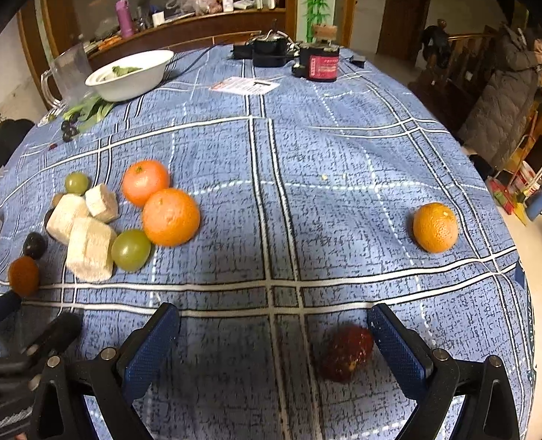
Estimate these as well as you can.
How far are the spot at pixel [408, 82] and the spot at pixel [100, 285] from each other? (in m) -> Around 3.627 meters.
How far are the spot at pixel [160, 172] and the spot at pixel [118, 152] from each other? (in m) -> Around 0.091 meters.
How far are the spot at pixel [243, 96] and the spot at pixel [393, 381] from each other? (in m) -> Around 0.294 meters.
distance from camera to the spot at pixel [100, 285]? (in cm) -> Around 11.5 centimeters.
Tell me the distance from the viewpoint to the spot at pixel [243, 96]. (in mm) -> Around 240 millimeters.
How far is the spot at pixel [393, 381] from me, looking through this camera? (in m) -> Around 0.083 meters.
